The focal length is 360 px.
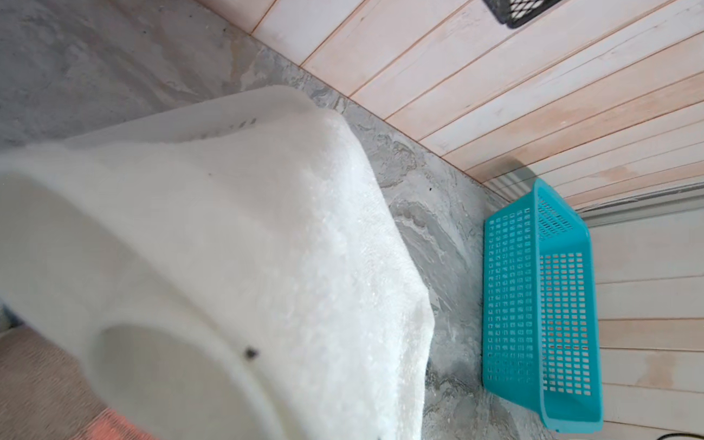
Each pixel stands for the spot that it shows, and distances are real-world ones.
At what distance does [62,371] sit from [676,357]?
913 mm

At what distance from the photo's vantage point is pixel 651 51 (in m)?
0.42

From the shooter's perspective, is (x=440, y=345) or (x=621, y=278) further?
(x=621, y=278)

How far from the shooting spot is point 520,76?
0.46 meters

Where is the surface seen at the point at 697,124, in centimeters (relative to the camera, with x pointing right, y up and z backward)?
(49.4, 12.5, -53.6)

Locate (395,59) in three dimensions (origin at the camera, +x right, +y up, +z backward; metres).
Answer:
(0.049, 0.171, -0.434)

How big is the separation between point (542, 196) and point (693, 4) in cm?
29.2

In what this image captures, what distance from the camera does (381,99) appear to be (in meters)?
0.49

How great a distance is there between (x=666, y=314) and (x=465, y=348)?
1.470ft

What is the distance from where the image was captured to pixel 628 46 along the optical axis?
41.2cm

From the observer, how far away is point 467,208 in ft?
2.06

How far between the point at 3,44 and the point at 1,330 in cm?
18.6

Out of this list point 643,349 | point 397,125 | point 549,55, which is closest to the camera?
point 549,55

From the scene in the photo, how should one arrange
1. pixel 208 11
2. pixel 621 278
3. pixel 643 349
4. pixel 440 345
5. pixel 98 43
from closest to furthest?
pixel 98 43 < pixel 208 11 < pixel 440 345 < pixel 643 349 < pixel 621 278

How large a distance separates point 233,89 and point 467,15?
24.4 cm

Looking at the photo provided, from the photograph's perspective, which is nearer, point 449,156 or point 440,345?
point 440,345

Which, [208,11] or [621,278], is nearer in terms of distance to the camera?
[208,11]

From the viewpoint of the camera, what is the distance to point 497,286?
1.912 ft

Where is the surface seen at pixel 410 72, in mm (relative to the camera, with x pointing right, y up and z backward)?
(69, 163, -450)

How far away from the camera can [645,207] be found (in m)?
0.74

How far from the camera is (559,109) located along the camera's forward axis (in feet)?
1.68

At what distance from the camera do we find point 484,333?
58.3cm

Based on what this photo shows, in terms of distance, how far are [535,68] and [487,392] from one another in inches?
17.56
